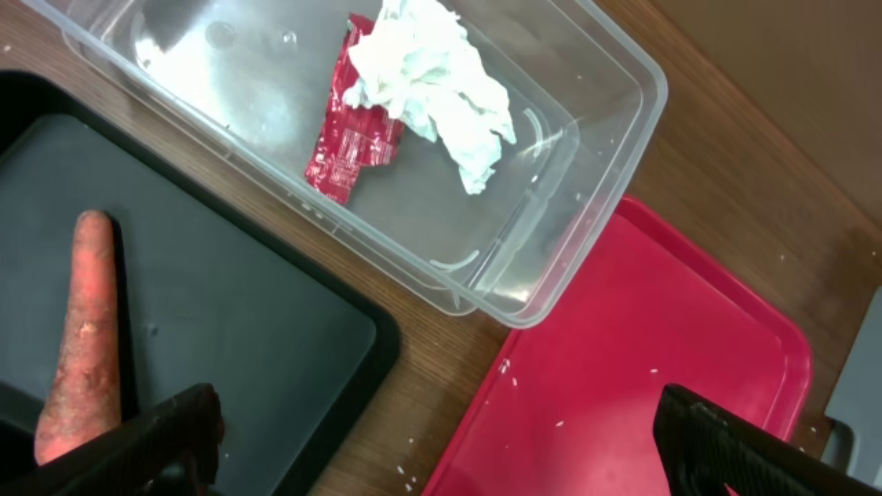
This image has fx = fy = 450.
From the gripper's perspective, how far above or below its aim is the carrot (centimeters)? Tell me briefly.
Target offset 11.3 centimetres down.
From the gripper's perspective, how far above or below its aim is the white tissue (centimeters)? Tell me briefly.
Target offset 4.4 centimetres up.
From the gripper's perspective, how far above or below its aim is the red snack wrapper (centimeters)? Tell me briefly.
Target offset 0.8 centimetres up.
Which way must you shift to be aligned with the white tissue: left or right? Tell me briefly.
Should be left.
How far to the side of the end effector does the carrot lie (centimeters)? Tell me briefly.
From here, 19.5 centimetres left.
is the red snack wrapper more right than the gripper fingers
no
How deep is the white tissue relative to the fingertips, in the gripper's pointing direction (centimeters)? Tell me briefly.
Approximately 24.6 centimetres.
